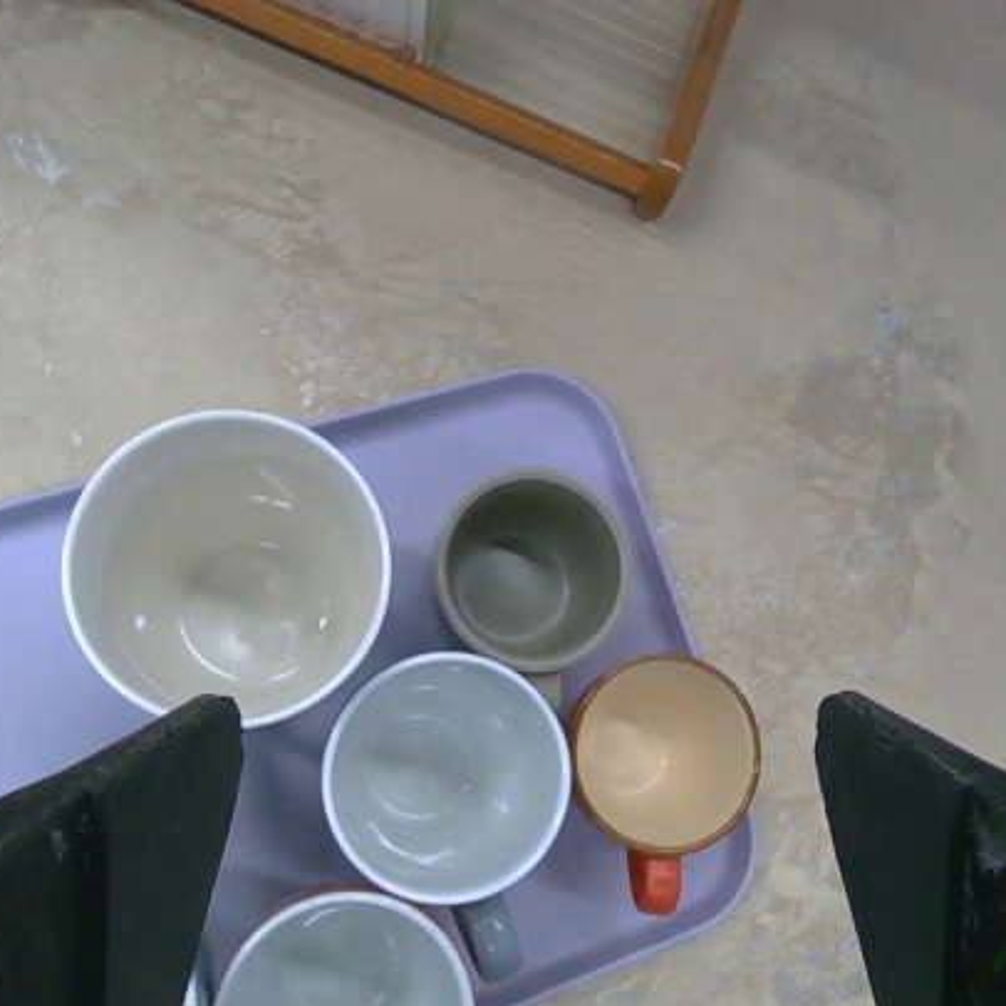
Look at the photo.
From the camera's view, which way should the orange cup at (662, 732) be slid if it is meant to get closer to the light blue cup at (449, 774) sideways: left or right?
left
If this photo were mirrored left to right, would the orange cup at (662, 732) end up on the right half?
no
